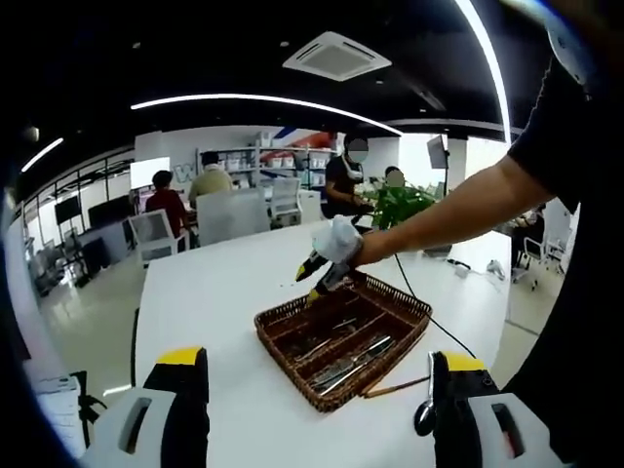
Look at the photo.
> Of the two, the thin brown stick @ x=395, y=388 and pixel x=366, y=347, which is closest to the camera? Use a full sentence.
Of the thin brown stick @ x=395, y=388 and pixel x=366, y=347, the shallower in depth is the thin brown stick @ x=395, y=388.
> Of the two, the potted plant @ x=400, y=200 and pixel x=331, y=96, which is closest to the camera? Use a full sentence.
Of the potted plant @ x=400, y=200 and pixel x=331, y=96, the shallower in depth is the potted plant @ x=400, y=200.
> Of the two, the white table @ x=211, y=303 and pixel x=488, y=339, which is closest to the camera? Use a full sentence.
Of the white table @ x=211, y=303 and pixel x=488, y=339, the shallower in depth is pixel x=488, y=339.
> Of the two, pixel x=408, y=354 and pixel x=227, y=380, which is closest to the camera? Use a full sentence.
Of pixel x=408, y=354 and pixel x=227, y=380, the shallower in depth is pixel x=227, y=380.
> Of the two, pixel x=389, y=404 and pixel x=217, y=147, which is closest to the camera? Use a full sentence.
Of pixel x=389, y=404 and pixel x=217, y=147, the shallower in depth is pixel x=389, y=404.
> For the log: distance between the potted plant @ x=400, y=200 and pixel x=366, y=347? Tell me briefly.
Straight-line distance, the potted plant @ x=400, y=200 to pixel x=366, y=347: 24.8 in.
